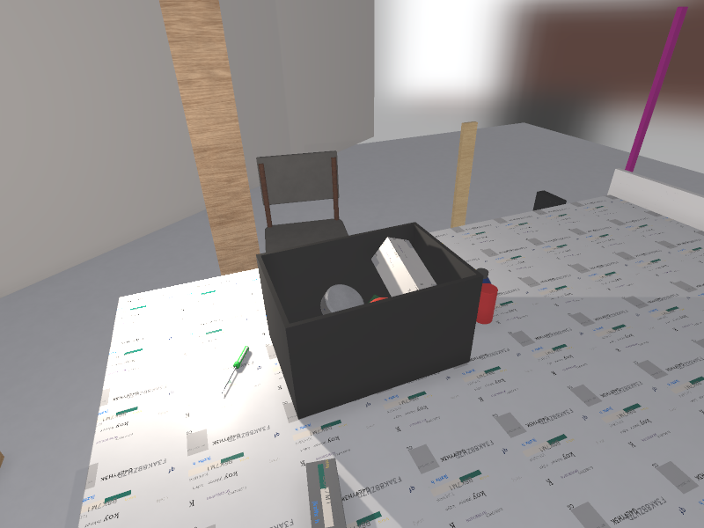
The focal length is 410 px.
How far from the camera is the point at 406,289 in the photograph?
83.3 centimetres

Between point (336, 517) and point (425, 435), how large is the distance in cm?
22.2

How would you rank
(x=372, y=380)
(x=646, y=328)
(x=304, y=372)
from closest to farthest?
(x=304, y=372) < (x=372, y=380) < (x=646, y=328)

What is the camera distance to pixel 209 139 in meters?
1.94

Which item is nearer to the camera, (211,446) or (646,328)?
(211,446)

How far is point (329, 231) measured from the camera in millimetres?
2241

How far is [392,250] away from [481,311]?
0.923 feet

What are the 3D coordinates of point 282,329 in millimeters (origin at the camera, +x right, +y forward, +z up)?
(-120, 704, -112)

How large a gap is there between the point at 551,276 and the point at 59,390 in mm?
2144

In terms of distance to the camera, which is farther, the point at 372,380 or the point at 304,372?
the point at 372,380

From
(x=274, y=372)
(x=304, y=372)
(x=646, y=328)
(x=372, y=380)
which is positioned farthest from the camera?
(x=646, y=328)

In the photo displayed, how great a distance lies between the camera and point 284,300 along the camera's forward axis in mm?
936

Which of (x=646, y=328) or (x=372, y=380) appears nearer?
(x=372, y=380)

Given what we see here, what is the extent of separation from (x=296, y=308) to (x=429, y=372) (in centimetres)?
33.2

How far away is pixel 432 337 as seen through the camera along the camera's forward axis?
801 millimetres

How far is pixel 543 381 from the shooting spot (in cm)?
83.3

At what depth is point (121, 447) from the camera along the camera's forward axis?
72.9cm

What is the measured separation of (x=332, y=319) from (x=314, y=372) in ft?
0.37

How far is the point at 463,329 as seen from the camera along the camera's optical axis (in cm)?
82.4

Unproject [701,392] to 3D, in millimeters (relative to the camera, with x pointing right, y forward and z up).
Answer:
(678, 798, -250)

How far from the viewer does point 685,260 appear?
121.6 cm

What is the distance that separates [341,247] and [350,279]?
92 millimetres

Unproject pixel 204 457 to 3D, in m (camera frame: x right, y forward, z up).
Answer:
(-0.254, 0.709, -0.333)
